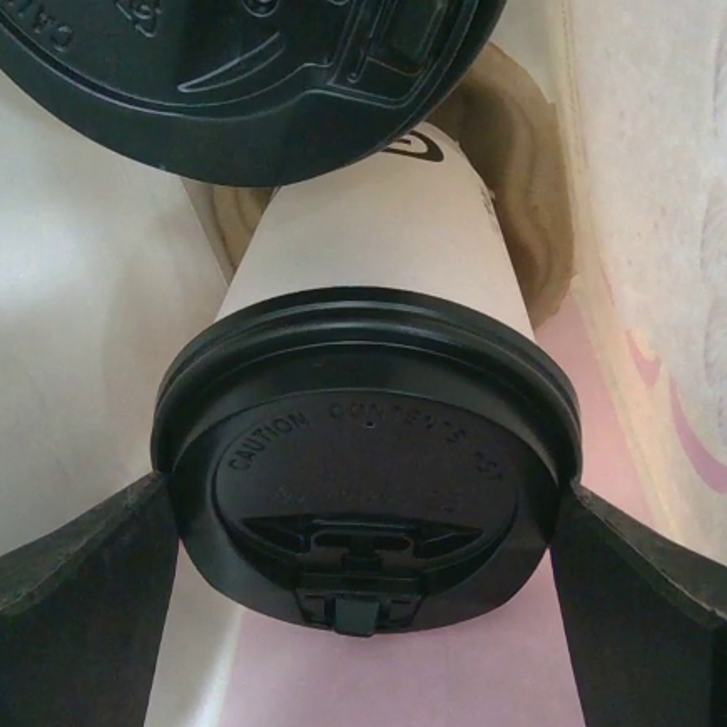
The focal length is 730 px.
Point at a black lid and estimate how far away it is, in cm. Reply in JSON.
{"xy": [365, 442], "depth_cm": 12.5}
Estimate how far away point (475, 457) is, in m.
0.127
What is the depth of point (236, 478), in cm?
13.3
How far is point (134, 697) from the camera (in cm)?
11.9
